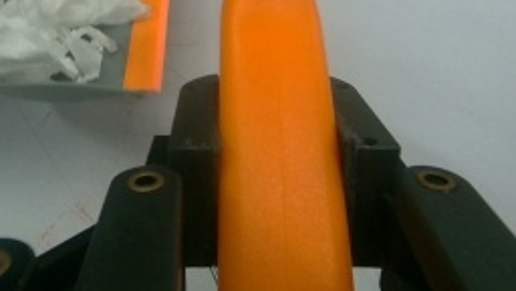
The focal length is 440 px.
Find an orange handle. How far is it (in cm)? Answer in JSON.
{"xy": [287, 281], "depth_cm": 7.0}
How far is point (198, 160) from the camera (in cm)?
7.7
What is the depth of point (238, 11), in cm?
10.2
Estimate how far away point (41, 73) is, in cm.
21.3
